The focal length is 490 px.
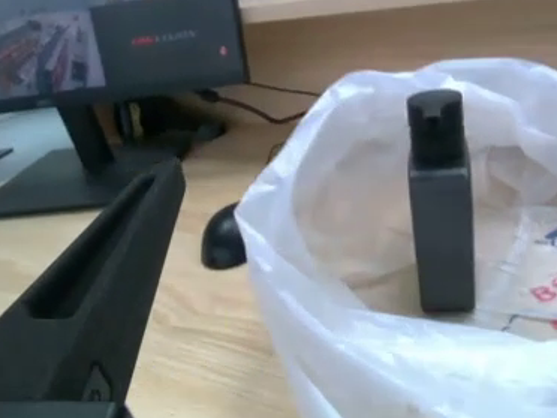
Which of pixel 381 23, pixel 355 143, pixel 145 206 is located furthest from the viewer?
pixel 381 23

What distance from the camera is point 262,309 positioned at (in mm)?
246

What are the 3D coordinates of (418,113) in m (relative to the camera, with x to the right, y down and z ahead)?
(0.077, -0.053, 0.262)

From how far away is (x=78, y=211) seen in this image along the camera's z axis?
605 mm

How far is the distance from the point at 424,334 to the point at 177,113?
2.017 feet

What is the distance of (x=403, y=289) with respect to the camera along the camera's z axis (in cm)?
34.6

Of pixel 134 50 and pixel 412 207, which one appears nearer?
pixel 412 207

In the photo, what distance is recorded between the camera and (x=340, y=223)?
34.5cm

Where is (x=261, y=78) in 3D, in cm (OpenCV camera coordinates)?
(-2.3, -18.5, 70.0)

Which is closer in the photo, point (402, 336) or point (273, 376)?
point (402, 336)

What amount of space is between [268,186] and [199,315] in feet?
0.529

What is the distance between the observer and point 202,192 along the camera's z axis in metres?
0.577

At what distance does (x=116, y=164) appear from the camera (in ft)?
2.243

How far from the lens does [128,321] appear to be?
9.4 cm

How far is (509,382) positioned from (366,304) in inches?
5.16

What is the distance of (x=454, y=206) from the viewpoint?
0.274 m

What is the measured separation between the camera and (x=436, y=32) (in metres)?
0.544

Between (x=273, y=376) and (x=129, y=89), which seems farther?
(x=129, y=89)

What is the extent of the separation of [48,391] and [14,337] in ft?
0.040

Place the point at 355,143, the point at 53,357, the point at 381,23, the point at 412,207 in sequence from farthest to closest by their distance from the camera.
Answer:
the point at 381,23, the point at 355,143, the point at 412,207, the point at 53,357

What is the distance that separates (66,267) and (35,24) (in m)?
0.598

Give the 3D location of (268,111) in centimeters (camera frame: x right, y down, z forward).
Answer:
(-1.2, -14.0, 70.9)

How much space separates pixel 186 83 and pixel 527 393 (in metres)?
0.476
